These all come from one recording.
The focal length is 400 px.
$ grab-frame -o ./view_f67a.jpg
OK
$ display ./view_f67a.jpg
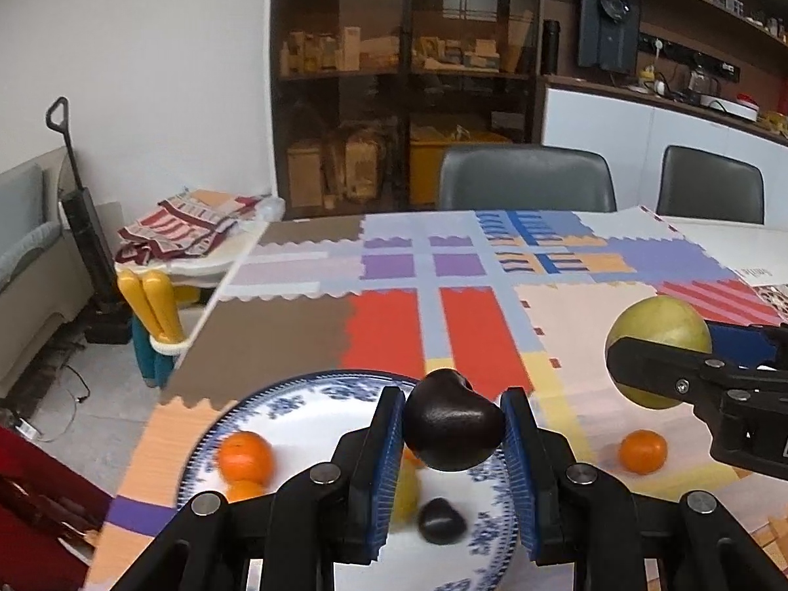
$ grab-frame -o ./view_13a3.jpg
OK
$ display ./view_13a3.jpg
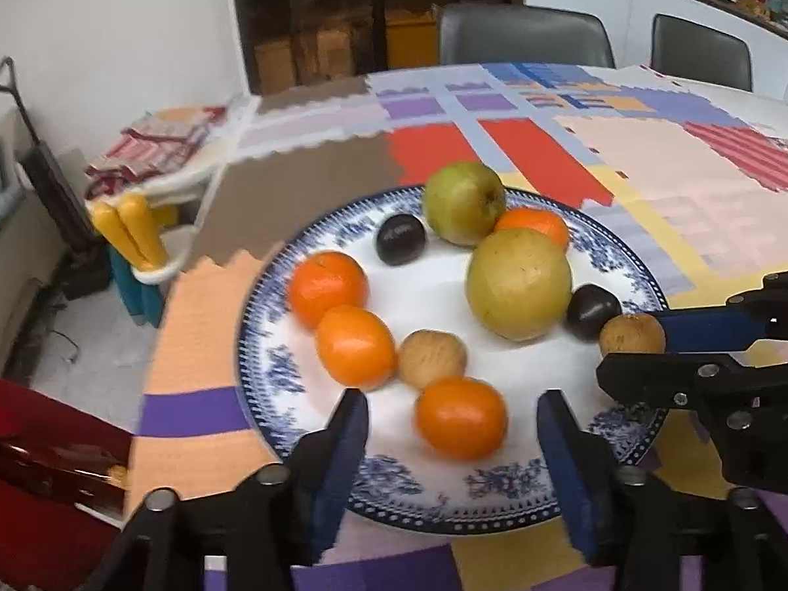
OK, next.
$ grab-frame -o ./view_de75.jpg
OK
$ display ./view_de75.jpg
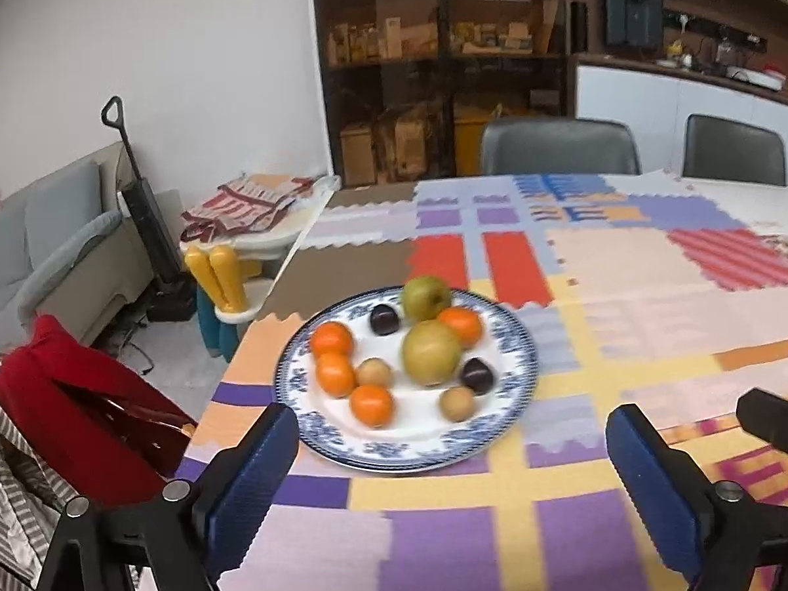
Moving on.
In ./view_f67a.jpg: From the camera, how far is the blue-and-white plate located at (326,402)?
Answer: 28.6 cm
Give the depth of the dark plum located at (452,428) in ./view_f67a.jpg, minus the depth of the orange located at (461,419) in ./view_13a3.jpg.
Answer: -2.9 cm
